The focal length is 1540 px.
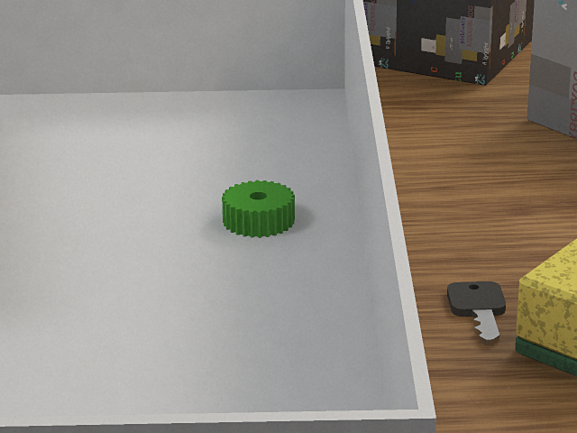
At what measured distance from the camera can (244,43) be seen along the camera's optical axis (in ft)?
2.507

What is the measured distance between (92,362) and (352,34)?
22.0cm

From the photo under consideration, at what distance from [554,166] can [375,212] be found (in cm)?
17.3

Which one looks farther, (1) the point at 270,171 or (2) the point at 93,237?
(1) the point at 270,171

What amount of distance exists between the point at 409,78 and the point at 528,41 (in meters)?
0.082

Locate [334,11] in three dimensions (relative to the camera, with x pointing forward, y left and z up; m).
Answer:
(0.757, -0.022, 0.101)

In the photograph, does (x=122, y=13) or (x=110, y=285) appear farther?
(x=122, y=13)

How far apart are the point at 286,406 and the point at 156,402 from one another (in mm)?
45

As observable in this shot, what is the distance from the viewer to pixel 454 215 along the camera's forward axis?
65.6 cm

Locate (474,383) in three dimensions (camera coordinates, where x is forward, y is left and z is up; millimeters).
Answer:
(540, -65, -59)

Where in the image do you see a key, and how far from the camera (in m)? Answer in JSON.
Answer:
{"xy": [479, 306], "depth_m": 0.581}

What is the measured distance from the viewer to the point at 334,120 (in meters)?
0.740

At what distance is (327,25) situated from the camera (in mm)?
761

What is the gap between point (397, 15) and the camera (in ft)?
2.594

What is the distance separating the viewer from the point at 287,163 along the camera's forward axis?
69.7 centimetres

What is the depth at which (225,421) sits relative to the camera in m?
0.390

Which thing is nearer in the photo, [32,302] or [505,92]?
[32,302]

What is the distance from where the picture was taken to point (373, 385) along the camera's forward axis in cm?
53.5
